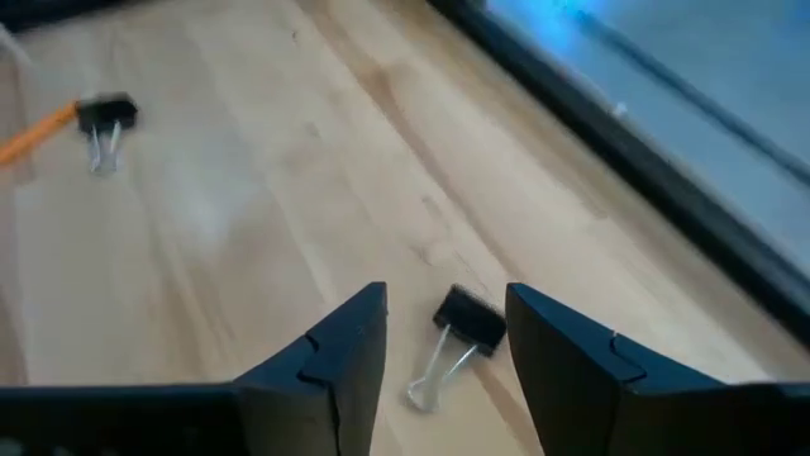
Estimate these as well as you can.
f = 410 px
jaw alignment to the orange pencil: Left: 26.1 cm; up: 2.0 cm.
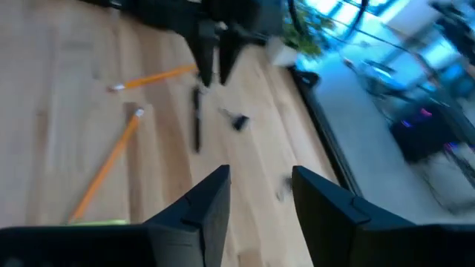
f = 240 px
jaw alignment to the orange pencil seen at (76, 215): Left: 19.8 cm; down: 12.6 cm.
